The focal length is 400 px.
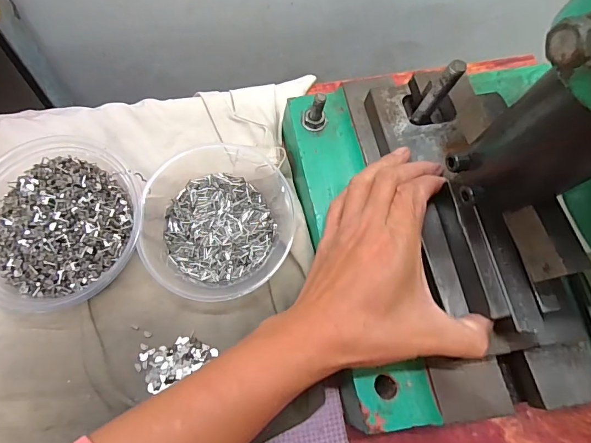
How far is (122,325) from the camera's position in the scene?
0.309m

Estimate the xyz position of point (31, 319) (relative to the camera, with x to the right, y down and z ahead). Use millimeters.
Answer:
(-207, 77, 295)

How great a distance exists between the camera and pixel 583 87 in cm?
14.7

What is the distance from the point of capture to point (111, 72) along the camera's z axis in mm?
578

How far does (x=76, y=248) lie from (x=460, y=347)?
262 mm

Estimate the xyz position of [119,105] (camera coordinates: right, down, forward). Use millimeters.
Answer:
(-177, -117, 372)

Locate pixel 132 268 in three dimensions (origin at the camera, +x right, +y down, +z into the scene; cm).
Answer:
(-13.9, 3.9, 32.7)

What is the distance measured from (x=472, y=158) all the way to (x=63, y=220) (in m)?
0.283

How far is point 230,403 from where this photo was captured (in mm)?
222

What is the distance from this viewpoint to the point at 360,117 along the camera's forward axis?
331 millimetres

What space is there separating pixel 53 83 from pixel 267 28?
326 mm

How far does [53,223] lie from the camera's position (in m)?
0.281

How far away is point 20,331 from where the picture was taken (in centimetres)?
29.2

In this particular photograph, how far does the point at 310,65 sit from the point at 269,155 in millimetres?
316

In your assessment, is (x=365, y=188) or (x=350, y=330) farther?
(x=365, y=188)

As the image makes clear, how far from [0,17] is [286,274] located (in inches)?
16.51

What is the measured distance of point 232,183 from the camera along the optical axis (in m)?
0.336

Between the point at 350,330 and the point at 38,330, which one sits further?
the point at 38,330

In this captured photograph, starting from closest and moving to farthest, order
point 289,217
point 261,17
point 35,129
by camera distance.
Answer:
1. point 289,217
2. point 35,129
3. point 261,17

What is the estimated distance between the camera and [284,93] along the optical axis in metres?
0.403

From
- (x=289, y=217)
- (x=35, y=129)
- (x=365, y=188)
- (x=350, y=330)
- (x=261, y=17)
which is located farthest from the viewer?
(x=261, y=17)

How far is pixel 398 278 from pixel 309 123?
0.512 ft

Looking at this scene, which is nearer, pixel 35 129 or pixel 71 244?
pixel 71 244
